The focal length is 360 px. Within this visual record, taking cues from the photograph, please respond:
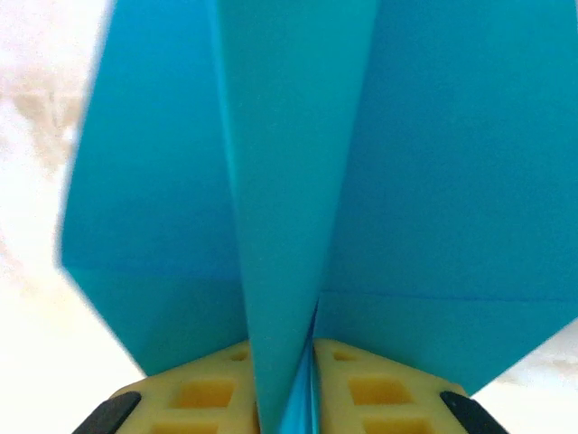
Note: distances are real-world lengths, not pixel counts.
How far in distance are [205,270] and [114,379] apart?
0.269ft

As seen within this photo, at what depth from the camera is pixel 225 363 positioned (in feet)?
0.245

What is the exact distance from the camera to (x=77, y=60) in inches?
3.57

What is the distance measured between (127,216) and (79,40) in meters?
0.054

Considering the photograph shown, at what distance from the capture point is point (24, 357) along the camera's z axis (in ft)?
0.429

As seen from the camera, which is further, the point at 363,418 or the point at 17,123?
the point at 17,123

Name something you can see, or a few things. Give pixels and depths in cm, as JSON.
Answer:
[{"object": "paper plane", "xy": [452, 163], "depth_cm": 7.0}]

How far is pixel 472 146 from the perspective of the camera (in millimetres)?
69

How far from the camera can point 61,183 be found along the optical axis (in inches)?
4.08

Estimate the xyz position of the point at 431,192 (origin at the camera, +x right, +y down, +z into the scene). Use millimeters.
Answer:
(29, -6, 71)

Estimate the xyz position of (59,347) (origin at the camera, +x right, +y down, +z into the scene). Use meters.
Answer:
(-0.082, 0.045, 0.125)

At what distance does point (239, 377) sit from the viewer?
69mm

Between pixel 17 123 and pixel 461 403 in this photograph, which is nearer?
pixel 461 403

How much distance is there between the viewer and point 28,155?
0.103 meters

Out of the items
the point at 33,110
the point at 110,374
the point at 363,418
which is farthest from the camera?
the point at 110,374

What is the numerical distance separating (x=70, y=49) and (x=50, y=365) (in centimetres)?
11.0

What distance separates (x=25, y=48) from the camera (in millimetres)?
93

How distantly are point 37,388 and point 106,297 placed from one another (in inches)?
3.80
